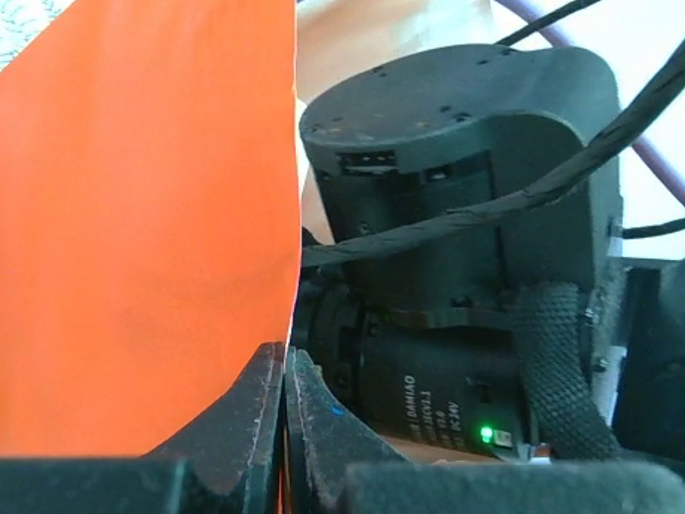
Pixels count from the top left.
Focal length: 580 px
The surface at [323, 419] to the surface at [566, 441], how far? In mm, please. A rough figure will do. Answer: 76
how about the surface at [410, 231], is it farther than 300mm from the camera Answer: No.
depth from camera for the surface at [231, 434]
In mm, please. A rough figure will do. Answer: 85
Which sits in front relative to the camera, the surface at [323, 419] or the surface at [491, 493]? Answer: surface at [491, 493]
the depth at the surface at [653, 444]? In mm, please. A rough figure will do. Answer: 138
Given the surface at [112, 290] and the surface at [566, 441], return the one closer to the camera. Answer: surface at [566, 441]
